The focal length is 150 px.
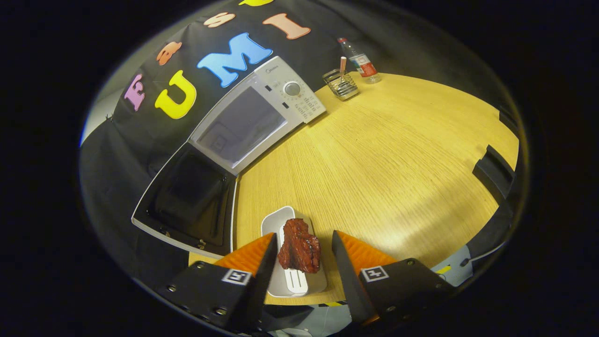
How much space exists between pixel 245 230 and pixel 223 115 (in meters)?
0.356

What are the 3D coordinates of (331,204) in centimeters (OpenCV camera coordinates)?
(4.5, 5.5, 24.3)

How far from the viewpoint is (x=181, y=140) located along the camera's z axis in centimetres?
71.3

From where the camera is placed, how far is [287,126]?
1.426 feet

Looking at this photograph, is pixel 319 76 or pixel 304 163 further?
pixel 319 76

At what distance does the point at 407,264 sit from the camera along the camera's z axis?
62mm

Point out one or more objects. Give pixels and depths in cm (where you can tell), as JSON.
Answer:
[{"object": "meat", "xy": [299, 245]}, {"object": "wooden table", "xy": [398, 164], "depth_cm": 20.7}, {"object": "open microwave", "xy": [257, 114], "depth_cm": 39.3}]

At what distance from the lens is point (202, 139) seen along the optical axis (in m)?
0.389

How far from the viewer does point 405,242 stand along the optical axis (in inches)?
5.42

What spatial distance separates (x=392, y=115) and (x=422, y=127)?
0.080 metres

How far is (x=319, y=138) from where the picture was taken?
0.370 m

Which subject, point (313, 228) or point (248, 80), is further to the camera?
point (248, 80)

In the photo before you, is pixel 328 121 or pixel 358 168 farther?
pixel 328 121

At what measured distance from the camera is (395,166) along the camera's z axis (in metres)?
0.207

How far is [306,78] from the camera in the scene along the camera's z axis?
64.2 cm

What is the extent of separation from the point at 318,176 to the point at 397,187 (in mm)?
151

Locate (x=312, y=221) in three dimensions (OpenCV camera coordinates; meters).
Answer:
(0.015, 0.089, 0.243)

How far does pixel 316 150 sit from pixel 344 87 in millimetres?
255
